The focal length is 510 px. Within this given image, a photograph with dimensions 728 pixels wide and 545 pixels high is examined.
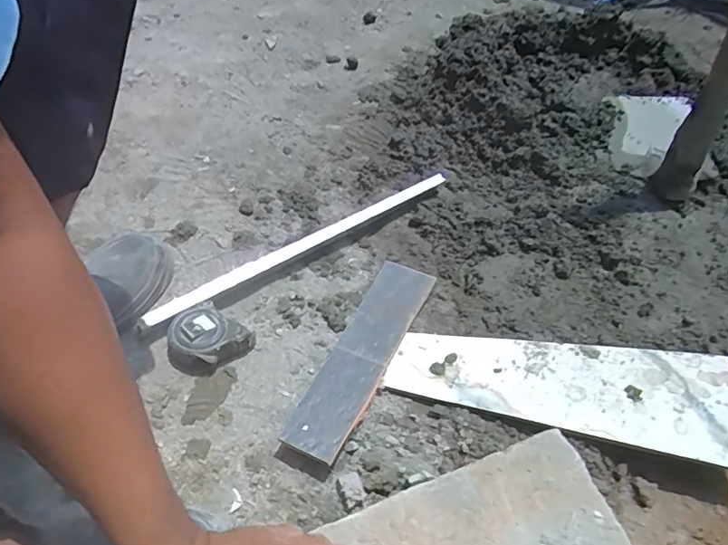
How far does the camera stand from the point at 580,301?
685 mm

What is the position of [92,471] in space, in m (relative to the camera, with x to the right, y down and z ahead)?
(-0.157, 0.115, 0.299)

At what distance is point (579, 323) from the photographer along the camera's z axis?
25.83 inches

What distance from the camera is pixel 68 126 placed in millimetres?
356

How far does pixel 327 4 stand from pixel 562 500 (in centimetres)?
122.1

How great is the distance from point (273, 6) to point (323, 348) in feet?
3.360

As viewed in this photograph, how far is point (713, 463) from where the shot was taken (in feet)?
1.645

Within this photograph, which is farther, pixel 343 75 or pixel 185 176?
pixel 343 75

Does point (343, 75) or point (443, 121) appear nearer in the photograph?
point (443, 121)

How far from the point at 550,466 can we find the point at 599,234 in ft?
1.389

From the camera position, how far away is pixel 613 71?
1.046 meters

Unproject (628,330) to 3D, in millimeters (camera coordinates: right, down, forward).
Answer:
(345, 76, 651)

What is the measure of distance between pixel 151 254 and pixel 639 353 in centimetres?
58.7

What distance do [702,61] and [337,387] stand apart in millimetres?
1059

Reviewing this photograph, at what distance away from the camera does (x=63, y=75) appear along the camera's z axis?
0.344 meters

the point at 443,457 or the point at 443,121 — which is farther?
the point at 443,121

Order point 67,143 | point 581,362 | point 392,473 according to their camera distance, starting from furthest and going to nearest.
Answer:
point 581,362
point 392,473
point 67,143

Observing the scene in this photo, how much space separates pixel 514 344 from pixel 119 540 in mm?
453

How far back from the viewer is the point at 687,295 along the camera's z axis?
27.61 inches

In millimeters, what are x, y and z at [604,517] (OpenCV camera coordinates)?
(208, 212, 429)

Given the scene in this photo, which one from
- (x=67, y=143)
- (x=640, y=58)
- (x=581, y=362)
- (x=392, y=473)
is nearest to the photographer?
(x=67, y=143)

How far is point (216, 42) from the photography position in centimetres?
105.5

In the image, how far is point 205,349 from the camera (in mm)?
565
